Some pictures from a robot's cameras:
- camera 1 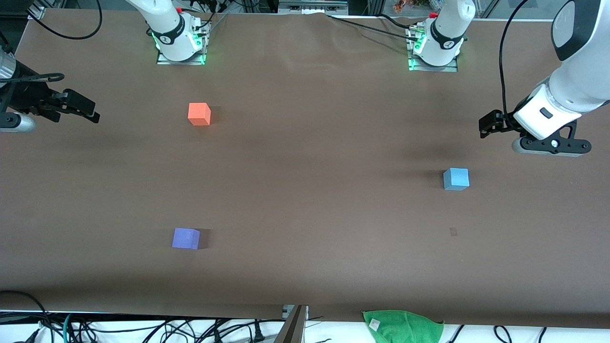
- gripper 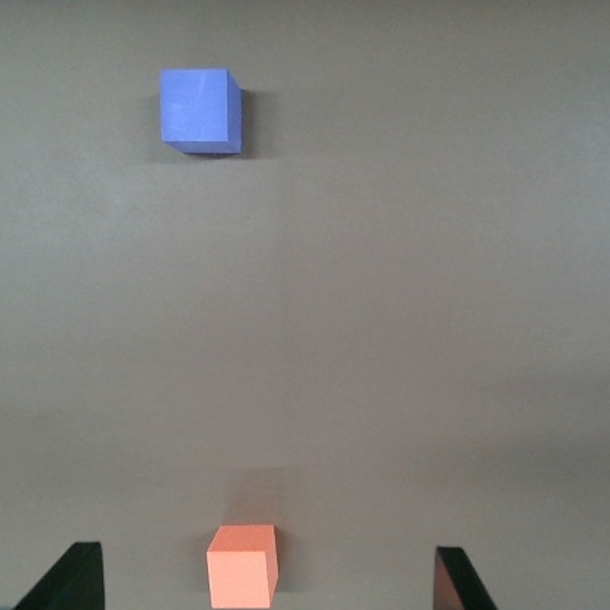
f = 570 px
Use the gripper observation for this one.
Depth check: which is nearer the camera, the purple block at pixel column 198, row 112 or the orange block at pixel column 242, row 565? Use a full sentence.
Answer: Comparing the purple block at pixel column 198, row 112 and the orange block at pixel column 242, row 565, the smaller distance from the camera belongs to the purple block.
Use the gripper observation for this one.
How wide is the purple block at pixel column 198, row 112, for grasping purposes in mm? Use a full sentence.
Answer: The purple block at pixel column 198, row 112 has a width of 75 millimeters.
